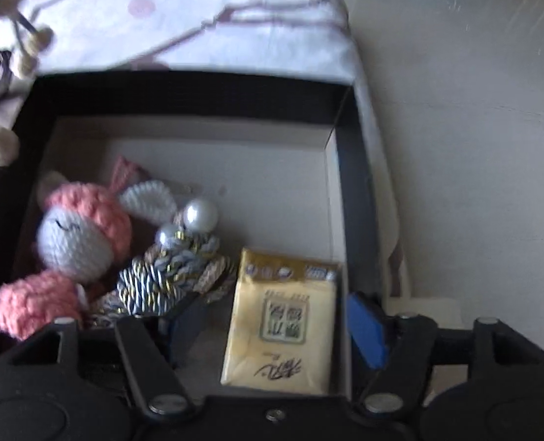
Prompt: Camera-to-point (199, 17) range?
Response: About 314 millimetres from the camera.

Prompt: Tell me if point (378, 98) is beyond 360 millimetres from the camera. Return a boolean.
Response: True

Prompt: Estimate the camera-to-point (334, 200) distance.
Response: The camera is 233 millimetres from point (334, 200).

